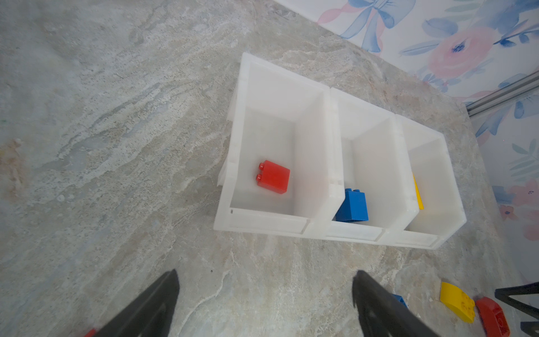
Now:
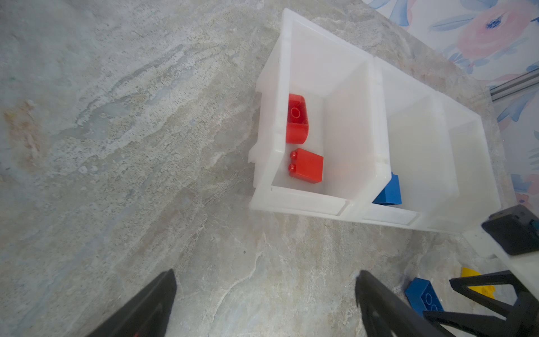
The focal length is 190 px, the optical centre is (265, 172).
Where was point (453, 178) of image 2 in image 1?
[412, 195]
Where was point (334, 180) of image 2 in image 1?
[300, 197]
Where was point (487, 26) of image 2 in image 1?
[452, 50]
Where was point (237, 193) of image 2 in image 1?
[206, 215]
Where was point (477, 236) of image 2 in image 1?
[455, 249]
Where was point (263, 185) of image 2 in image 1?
[222, 209]
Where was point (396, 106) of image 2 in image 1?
[361, 128]
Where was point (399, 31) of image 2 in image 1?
[371, 57]
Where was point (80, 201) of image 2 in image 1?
[56, 226]
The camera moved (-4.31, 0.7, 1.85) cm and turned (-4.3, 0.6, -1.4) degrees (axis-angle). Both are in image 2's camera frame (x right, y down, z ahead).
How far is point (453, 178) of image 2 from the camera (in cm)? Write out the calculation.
Same point in image 1: (412, 195)
Lens distortion: small
Without the rotation = (412, 195) rotated by (4.3, -0.6, 1.4) degrees = (407, 184)
Parallax in x = 407 - 453 = -46 px
Pixels from centre = 407 - 265 = 142 px
Depth = (focal length * move right - pixels from centre * move ahead) / parallax = (190 * (-4.31) - 142 * 1.85) / (-46) = (-818.9 - 262.7) / (-46) = -1081.6 / (-46) = 23.5 cm
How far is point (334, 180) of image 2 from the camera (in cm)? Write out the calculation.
Same point in image 1: (300, 197)
Lens distortion: small
Without the rotation = (300, 197) rotated by (4.3, -0.6, 1.4) degrees = (297, 183)
Parallax in x = 297 - 334 = -37 px
Pixels from centre = 297 - 265 = 32 px
Depth = (focal length * move right - pixels from centre * move ahead) / parallax = (190 * (-4.31) - 32 * 1.85) / (-37) = (-818.9 - 59.2) / (-37) = -878.1 / (-37) = 23.7 cm
